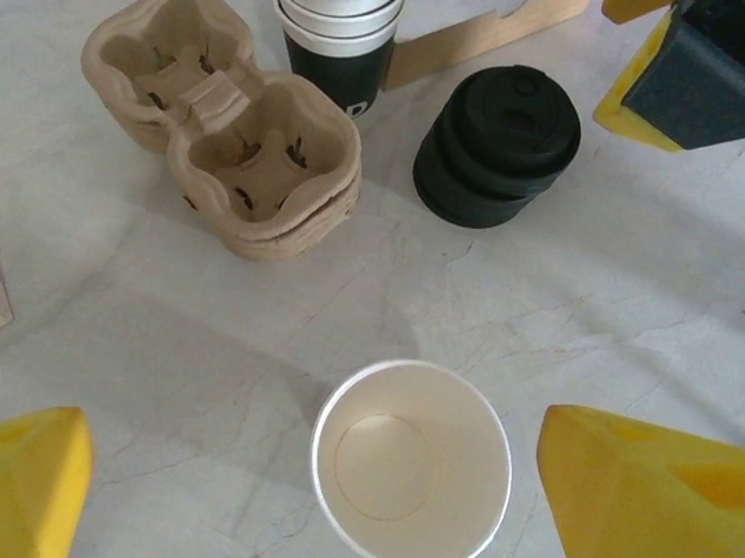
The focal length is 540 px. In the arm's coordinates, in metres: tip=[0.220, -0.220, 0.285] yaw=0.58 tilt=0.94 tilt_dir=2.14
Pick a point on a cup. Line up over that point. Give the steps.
Cup: at (346, 65)
Where the gripper would land: (310, 484)
Offset right in the picture ≈ 0.027 m
Offset up in the picture ≈ 0.257 m
Picture right, in the arm's axes = (cos(yaw), sin(yaw)) = (cos(0.58), sin(0.58)) = (0.836, 0.548)
Picture up, in the arm's axes = (-sin(yaw), cos(yaw)) = (-0.548, 0.836)
Move = offset right * picture right + offset up * picture up = 0.027 * (0.836, 0.548) + 0.257 * (-0.548, 0.836) = (-0.118, 0.230) m
Goal = tip + move = (0.220, -0.220) + (-0.118, 0.230) = (0.102, 0.010) m
Distance to move = sqrt((-0.118)^2 + 0.230^2) = 0.259 m
Lined up already (within 0.02 m)? 0.259 >= 0.02, so no
